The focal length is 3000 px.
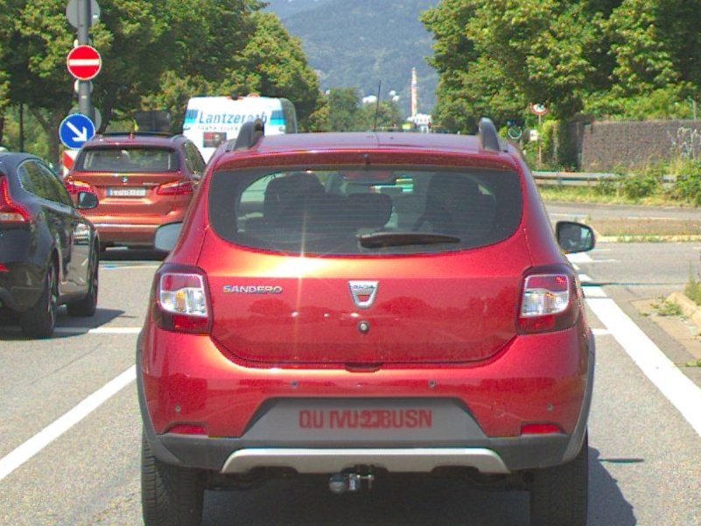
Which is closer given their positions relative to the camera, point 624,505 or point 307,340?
point 307,340

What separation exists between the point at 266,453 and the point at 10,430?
5261 millimetres

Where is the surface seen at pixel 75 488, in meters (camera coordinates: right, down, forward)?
(-1.19, 0.97, 13.07)

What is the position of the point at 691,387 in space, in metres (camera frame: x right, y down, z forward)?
(2.11, 0.76, 18.51)

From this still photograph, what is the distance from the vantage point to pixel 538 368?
35.0ft

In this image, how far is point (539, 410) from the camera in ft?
34.9

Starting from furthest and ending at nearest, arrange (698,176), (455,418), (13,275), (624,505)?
1. (698,176)
2. (13,275)
3. (624,505)
4. (455,418)

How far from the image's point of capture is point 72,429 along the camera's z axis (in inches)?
615

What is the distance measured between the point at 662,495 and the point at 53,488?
2635 mm

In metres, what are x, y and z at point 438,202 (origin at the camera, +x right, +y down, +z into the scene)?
(0.32, -0.22, 10.87)

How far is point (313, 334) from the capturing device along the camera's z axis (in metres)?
10.7

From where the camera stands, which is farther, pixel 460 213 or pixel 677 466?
pixel 677 466

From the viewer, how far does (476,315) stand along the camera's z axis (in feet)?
35.0

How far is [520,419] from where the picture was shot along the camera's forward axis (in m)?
10.6

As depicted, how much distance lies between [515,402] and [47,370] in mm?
9359

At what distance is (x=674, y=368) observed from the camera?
65.6 ft

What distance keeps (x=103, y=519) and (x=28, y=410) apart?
472 centimetres

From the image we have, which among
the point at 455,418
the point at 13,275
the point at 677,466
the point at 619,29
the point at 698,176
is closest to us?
the point at 455,418

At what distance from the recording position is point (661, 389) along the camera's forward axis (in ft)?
60.1

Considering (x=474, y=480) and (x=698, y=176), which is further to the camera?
(x=698, y=176)

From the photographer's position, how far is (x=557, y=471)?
10668mm

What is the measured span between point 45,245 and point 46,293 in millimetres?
394

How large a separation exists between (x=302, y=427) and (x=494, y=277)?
947 mm
